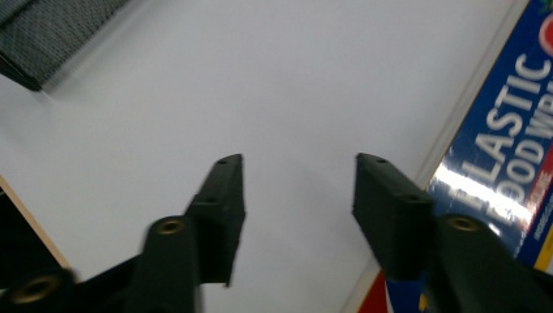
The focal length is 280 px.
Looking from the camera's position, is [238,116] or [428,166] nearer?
[428,166]

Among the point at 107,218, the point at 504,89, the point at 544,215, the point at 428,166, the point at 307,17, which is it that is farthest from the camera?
the point at 307,17

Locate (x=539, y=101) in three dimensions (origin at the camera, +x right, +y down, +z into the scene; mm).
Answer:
(123, -26, 131)

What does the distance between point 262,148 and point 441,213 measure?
0.123m

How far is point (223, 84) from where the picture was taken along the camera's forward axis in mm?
233

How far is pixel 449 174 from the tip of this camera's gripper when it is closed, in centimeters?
7.1

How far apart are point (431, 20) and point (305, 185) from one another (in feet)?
0.548

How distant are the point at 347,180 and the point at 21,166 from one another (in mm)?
266

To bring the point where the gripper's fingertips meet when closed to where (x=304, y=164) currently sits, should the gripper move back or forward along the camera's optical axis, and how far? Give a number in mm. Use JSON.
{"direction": "forward", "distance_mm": 87}

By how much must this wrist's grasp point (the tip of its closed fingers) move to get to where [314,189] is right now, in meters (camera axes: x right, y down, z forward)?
(0.018, 0.016, 0.081)

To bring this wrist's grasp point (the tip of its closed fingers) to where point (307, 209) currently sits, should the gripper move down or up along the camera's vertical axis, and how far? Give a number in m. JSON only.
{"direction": "down", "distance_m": 0.029}

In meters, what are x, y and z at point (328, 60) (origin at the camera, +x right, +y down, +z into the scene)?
(0.041, -0.076, 0.225)

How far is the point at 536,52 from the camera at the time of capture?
140 mm

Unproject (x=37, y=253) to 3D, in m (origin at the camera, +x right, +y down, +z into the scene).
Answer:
(-0.177, 0.072, 0.208)

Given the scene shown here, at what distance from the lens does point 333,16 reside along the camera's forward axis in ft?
0.785

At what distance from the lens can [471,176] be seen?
0.125m

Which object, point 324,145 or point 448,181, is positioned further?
point 324,145

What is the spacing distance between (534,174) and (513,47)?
6.8 centimetres

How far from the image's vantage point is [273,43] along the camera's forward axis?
0.239 metres

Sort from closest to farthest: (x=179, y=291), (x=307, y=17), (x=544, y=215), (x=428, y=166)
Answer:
1. (x=179, y=291)
2. (x=544, y=215)
3. (x=428, y=166)
4. (x=307, y=17)

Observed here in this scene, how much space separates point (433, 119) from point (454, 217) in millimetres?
150

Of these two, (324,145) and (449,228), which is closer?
(449,228)

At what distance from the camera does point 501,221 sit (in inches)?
4.62

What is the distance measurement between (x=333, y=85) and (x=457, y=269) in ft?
0.588

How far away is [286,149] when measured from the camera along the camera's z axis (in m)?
0.205

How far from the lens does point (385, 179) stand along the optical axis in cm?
8.2

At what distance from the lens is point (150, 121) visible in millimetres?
232
